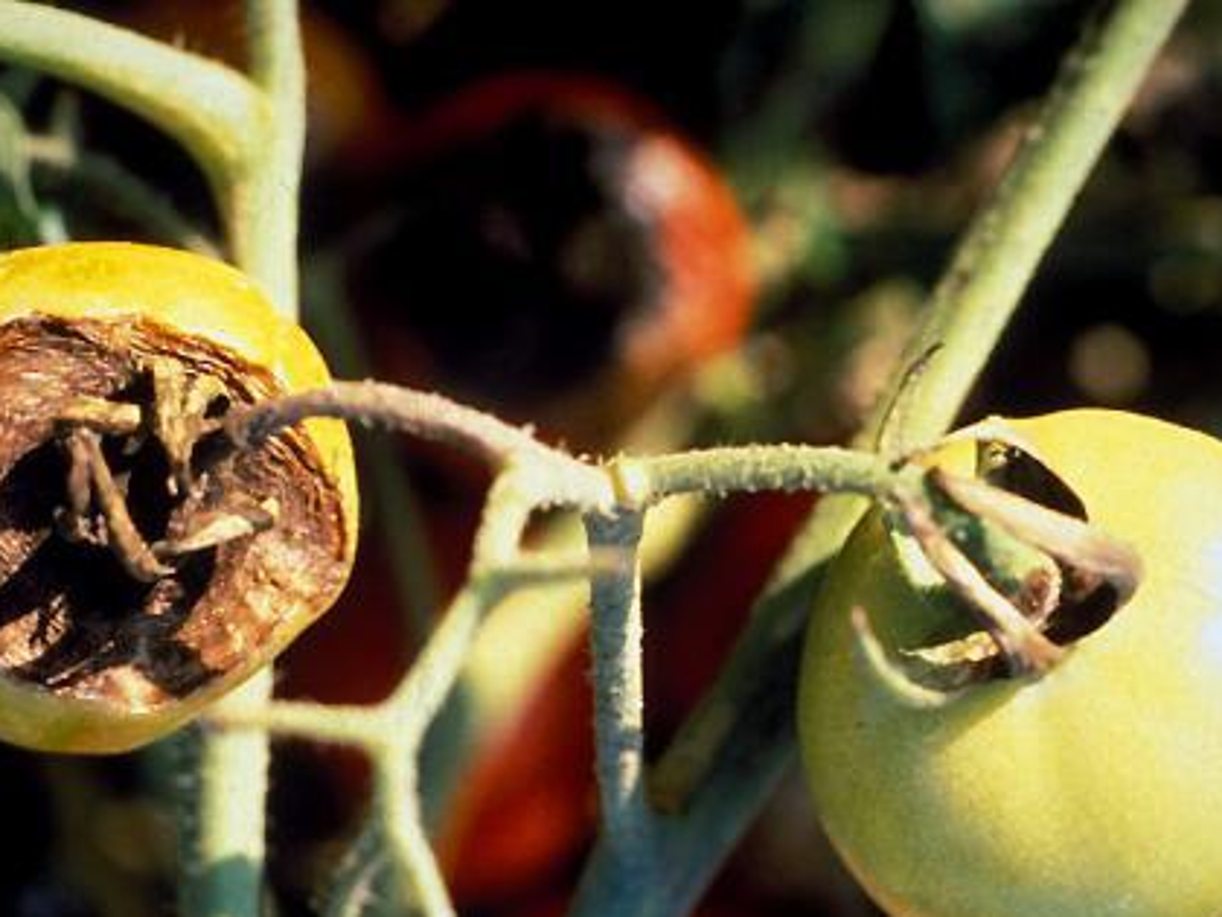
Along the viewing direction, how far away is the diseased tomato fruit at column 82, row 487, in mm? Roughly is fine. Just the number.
361
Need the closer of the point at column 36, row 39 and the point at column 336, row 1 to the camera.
point at column 36, row 39
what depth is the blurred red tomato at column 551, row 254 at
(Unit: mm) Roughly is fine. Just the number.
519
